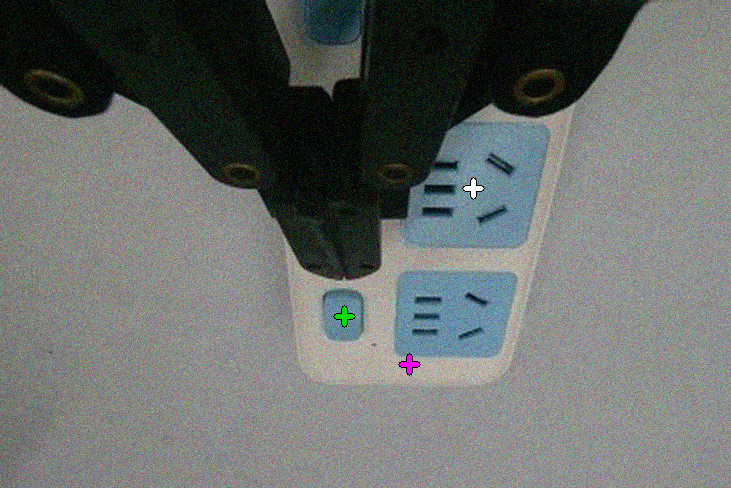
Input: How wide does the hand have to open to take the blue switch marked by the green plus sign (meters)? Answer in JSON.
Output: {"estimate_m": 0.011}
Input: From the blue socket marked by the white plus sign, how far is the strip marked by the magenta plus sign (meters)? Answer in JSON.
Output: {"estimate_m": 0.064}
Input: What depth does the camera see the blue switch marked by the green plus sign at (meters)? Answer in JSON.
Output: {"estimate_m": 0.129}
